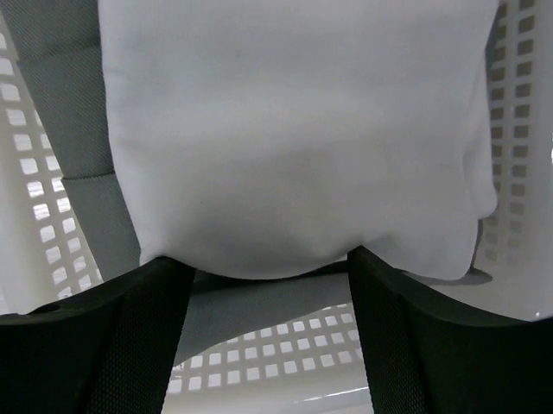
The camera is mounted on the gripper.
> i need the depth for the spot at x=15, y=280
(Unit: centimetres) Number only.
14.2
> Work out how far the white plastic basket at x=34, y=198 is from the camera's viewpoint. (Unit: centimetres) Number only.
14.5
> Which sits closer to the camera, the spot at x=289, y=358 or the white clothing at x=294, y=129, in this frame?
white clothing at x=294, y=129
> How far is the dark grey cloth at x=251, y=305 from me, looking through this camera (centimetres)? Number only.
15.3
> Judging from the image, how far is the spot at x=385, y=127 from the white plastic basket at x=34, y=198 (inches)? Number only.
5.9
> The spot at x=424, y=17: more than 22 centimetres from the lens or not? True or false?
False.
